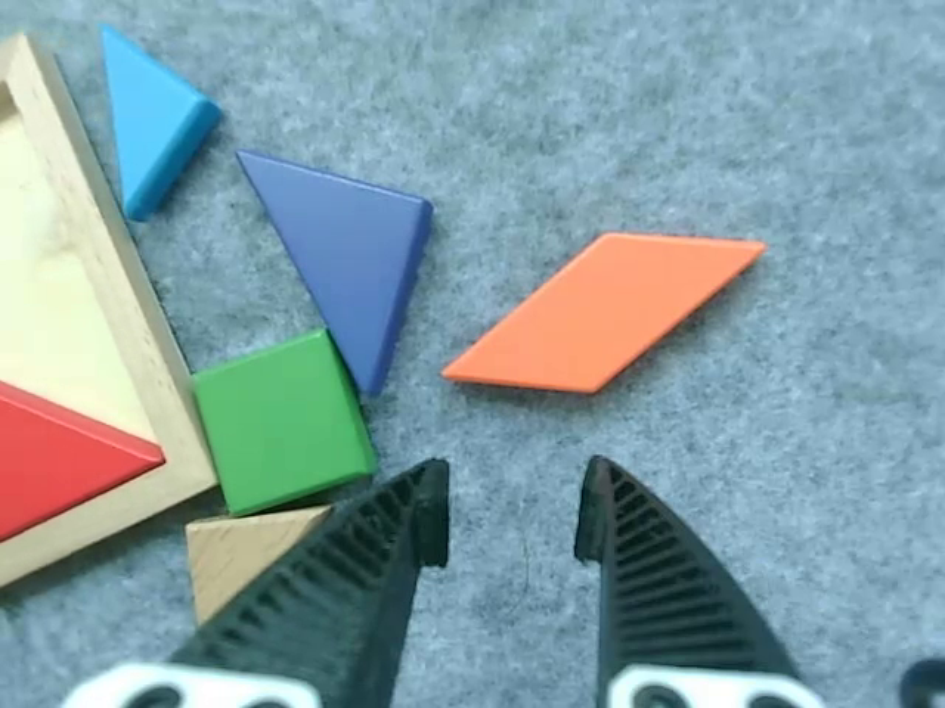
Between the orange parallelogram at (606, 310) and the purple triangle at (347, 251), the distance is 62 millimetres.
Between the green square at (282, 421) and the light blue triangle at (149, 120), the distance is 80 millimetres.
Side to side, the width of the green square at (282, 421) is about 37 millimetres.
